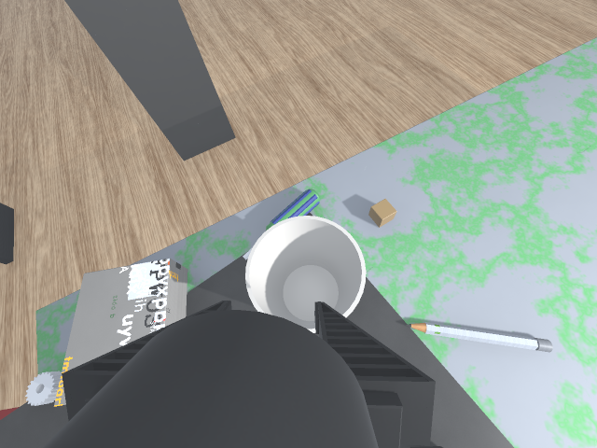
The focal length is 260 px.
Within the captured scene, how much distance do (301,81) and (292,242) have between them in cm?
176.4

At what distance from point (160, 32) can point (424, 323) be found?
1287mm

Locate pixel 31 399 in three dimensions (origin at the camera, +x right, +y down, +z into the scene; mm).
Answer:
(-250, 164, 246)

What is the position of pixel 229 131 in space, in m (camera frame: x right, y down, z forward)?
(-0.396, -0.529, 1.499)

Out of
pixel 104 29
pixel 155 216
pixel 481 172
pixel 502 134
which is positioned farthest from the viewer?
pixel 155 216

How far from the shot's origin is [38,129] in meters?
1.772

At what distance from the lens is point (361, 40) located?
186.2 centimetres

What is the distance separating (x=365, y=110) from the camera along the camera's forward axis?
156.1cm

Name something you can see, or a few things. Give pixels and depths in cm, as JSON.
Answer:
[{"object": "box", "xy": [123, 309], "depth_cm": 24.8}, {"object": "cup", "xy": [305, 270], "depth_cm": 28.5}, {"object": "block", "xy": [382, 213], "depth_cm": 29.0}, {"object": "screwdriver", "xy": [296, 209], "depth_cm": 30.0}, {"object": "gear", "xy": [43, 388], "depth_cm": 25.6}, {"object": "pencil", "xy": [484, 336], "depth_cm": 23.7}]

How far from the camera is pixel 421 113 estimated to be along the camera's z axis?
4.953 feet

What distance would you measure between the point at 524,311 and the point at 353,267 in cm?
18.2

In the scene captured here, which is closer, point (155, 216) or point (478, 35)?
point (155, 216)

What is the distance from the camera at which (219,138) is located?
151.0 centimetres

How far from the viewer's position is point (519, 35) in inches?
67.86

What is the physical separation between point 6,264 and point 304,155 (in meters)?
1.625

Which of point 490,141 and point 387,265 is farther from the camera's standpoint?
point 490,141

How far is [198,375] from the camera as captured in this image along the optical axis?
49 millimetres

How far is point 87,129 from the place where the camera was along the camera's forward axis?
1725mm
